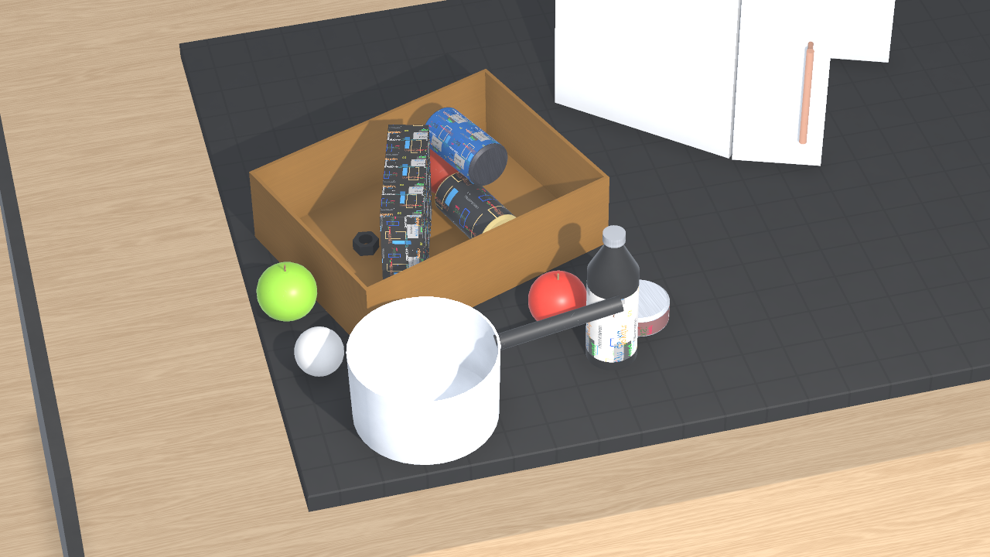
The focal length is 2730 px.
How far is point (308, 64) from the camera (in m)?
4.158
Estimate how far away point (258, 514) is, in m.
4.487
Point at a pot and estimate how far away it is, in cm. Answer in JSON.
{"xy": [436, 374], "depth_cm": 364.8}
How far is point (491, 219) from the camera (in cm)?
378.6
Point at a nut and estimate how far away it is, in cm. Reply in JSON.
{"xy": [365, 243], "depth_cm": 384.8}
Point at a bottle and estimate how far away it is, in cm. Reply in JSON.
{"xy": [606, 283], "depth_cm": 355.6}
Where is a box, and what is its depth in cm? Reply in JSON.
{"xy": [405, 199], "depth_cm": 366.9}
